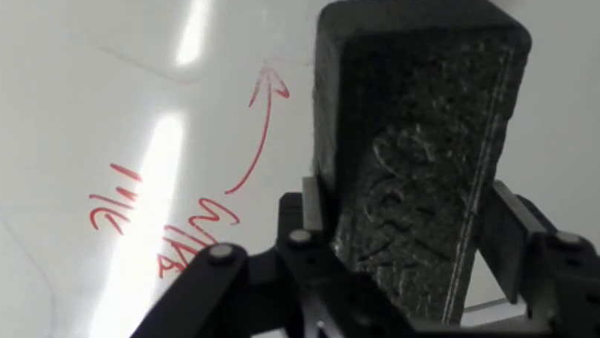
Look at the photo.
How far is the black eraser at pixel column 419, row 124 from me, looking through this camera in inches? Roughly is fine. 5
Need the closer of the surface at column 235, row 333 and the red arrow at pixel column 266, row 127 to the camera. surface at column 235, row 333
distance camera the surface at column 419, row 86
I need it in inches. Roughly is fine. 5
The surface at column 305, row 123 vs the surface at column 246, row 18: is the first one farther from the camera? yes
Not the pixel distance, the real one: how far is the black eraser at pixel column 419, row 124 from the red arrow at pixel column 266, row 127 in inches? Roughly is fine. 5
